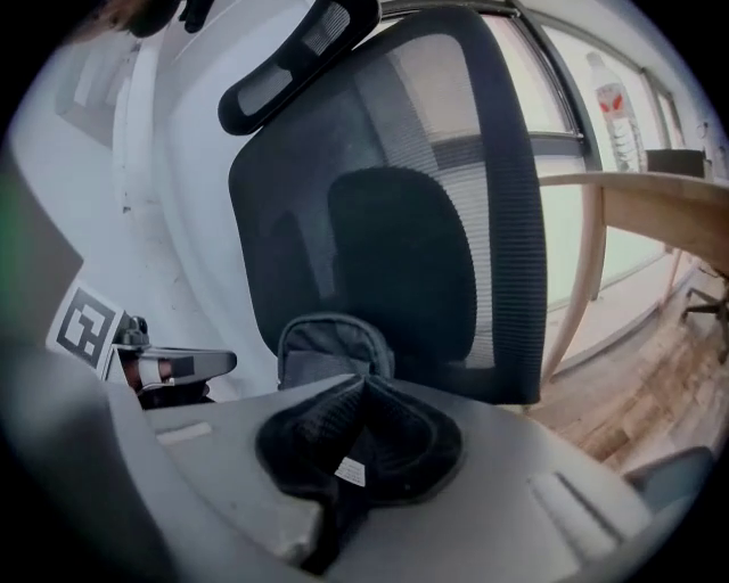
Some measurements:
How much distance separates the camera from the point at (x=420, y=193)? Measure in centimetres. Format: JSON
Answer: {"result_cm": 13.1}
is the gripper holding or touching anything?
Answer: nothing clearly held
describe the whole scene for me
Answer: a black mesh office chair with a headrest fills the middle of a round fisheye view, with a small dark bag in front of its backrest. the grey and black gripper is at the bottom, and a black and white square marker is on the left. on the right there's a light wooden desk by big windows, over a wood-look floor.
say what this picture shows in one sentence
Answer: a fisheye view from a gripper facing a black mesh office chair with a small dark bag in front of its backrest.
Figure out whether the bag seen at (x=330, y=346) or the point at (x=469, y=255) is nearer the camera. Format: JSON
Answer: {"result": "point at (x=469, y=255)"}
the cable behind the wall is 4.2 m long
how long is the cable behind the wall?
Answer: the cable behind the wall is 4.2 m long.
